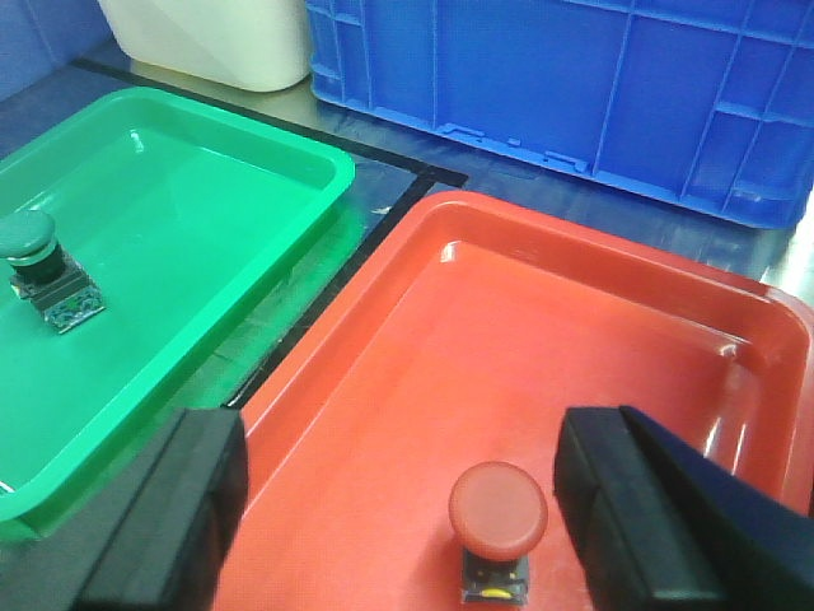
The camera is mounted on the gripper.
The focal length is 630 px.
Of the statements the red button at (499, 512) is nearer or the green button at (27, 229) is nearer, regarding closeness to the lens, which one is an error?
the green button is nearer
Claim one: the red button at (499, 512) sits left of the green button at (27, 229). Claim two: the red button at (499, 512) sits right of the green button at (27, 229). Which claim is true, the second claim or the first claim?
the second claim
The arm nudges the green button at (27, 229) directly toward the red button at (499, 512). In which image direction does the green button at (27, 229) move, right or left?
right
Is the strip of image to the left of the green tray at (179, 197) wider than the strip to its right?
no
